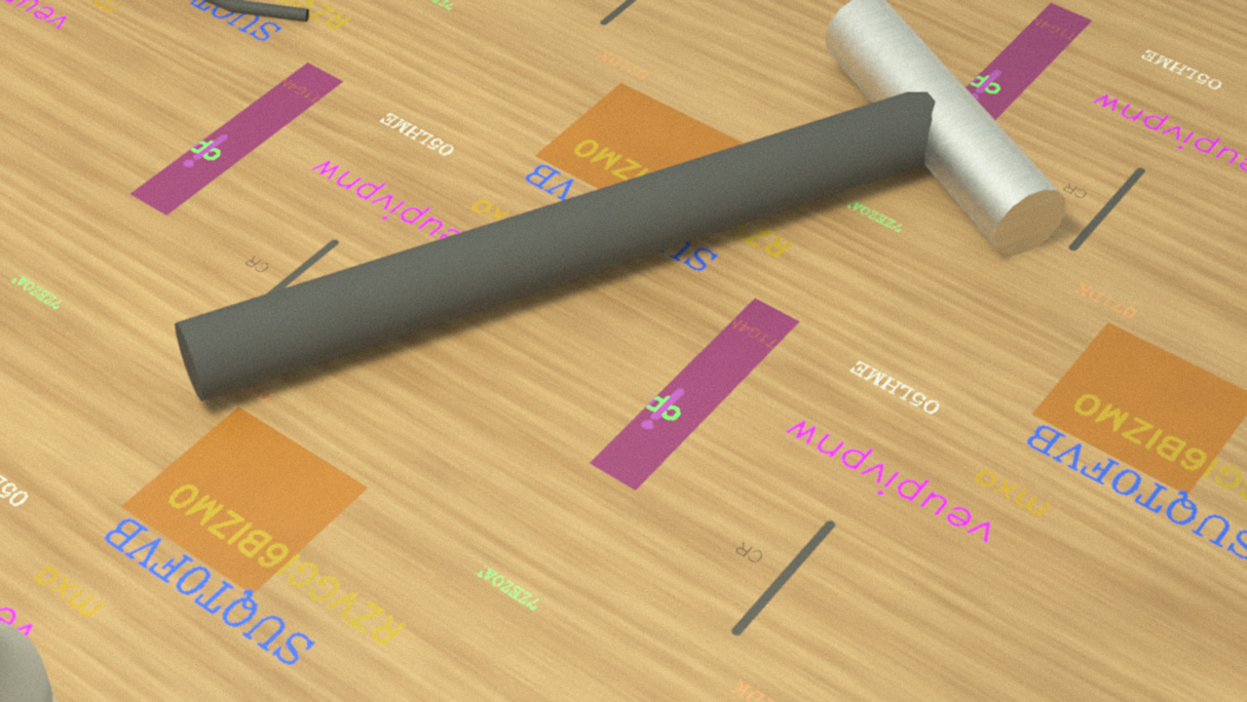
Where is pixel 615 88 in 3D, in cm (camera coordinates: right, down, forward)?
(-0.3, -9.2, 74.8)

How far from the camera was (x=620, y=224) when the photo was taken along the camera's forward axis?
0.67m

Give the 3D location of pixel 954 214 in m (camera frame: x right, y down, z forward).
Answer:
(0.109, -0.045, 0.706)

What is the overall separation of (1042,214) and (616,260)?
137 millimetres

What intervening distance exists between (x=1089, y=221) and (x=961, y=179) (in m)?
0.05

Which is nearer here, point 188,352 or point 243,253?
point 188,352

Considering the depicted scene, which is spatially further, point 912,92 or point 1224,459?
point 912,92

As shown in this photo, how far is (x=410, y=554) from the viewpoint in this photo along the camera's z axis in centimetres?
60.7

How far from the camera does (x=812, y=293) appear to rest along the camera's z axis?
680 mm

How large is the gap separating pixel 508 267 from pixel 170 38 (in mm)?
186

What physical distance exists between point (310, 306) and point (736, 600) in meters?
0.16

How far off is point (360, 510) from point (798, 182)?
7.10 inches

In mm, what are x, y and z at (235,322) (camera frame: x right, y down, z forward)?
(-115, -8, 634)

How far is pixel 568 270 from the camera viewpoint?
0.67 m

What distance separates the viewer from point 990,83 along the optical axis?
29.63 inches

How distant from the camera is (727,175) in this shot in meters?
0.68

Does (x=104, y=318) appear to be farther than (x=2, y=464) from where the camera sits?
Yes

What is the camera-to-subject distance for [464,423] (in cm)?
64.1

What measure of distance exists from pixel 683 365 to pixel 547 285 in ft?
0.17

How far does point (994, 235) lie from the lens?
681 millimetres

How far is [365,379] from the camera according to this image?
653 millimetres
